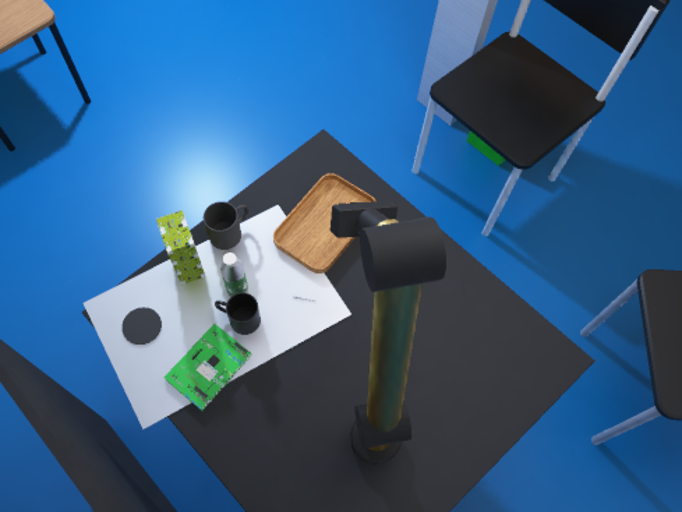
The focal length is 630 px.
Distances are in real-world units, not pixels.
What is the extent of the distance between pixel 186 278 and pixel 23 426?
1.023 meters

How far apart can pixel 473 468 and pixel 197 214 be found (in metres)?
1.521

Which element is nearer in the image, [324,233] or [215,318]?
[215,318]

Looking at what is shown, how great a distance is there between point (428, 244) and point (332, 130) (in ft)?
6.346

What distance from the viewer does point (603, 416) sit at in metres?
2.164

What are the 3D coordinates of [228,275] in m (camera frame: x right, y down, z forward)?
(-0.261, 0.045, 1.433)

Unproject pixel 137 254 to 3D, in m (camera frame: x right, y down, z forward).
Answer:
(-0.784, -0.007, 2.370)

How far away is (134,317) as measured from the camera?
58.99 inches

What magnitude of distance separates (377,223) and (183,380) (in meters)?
0.630

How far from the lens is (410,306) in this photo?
0.901m

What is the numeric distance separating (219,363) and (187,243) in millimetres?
289

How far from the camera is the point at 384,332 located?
3.121ft

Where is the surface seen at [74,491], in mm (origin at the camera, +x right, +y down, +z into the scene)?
(-874, 773, 1956)

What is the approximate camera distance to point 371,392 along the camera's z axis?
111.8cm

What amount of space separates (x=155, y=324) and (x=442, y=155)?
1544 millimetres

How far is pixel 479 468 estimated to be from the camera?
4.527 ft

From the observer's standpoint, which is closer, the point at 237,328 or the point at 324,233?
the point at 237,328

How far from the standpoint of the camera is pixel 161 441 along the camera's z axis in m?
2.046

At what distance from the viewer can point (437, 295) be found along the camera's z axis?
5.151 ft

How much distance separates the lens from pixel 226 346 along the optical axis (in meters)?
1.462
